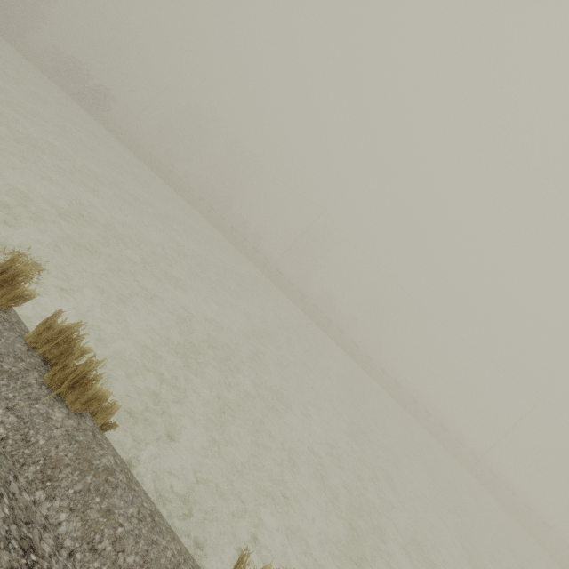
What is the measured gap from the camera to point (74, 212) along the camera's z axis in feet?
30.5

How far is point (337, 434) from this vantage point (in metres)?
10.8

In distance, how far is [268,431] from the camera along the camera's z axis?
292 inches

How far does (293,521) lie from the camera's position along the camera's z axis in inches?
217

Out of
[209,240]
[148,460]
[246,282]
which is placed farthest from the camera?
[209,240]

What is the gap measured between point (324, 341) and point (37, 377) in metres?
24.5

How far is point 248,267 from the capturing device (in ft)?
92.0

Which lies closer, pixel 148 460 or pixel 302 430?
pixel 148 460

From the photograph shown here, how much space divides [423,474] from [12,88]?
98.8ft

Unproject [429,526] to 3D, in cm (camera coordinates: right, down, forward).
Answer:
(516, 860, 1010)

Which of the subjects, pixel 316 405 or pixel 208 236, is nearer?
pixel 316 405

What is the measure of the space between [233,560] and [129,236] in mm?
10728

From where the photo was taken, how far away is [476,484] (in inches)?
926

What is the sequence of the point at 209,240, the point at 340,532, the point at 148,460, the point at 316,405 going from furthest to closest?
1. the point at 209,240
2. the point at 316,405
3. the point at 340,532
4. the point at 148,460

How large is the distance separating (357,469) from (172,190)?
2987cm

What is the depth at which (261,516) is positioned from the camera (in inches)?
198

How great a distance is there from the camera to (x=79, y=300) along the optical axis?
6.04 m

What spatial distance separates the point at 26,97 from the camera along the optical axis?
53.4 ft

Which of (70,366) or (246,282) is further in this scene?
(246,282)

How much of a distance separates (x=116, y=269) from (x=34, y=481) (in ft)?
23.4

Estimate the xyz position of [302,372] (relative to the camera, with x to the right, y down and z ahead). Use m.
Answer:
(0.88, 4.24, 13.78)
